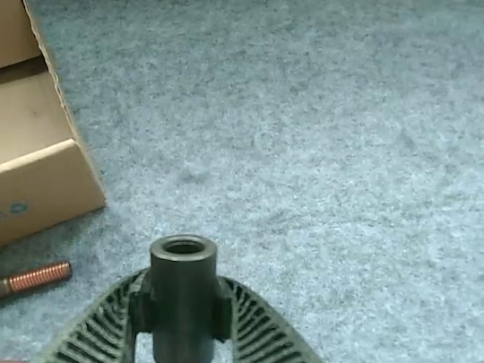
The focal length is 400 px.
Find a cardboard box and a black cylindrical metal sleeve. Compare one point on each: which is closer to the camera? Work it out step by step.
Cardboard box: pixel (1, 168), depth ≈ 17.1 cm
Black cylindrical metal sleeve: pixel (180, 272), depth ≈ 10.9 cm
Compare the depths: 10.9 < 17.1
Closer to the camera: black cylindrical metal sleeve
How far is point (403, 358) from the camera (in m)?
0.175
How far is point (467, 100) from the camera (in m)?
0.251
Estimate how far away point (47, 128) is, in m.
0.252
